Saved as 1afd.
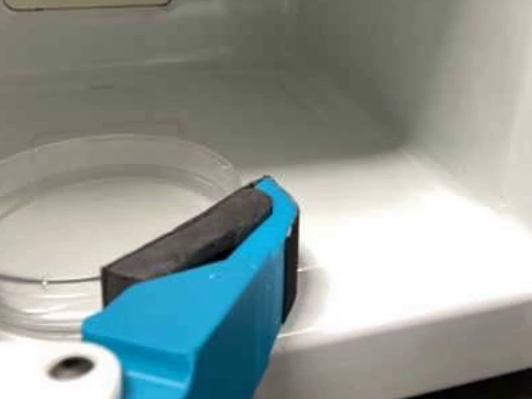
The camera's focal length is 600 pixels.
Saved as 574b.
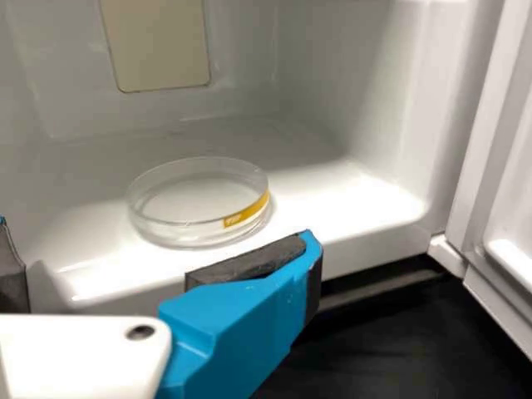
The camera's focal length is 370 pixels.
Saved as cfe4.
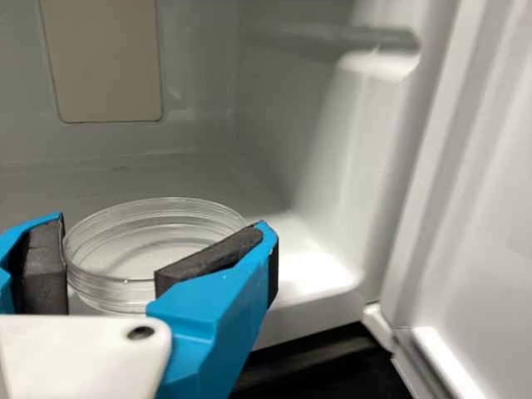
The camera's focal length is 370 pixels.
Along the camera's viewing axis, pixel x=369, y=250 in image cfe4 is 238 millimetres out.
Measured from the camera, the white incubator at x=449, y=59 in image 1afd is 246 millimetres away.
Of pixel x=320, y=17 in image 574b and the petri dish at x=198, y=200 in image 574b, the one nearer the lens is the petri dish at x=198, y=200 in image 574b.
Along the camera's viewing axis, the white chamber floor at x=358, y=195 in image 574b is 299 millimetres out.
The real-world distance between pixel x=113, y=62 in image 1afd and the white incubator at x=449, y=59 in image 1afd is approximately 244 millimetres.
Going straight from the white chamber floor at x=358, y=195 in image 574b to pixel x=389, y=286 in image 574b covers 74 millimetres.
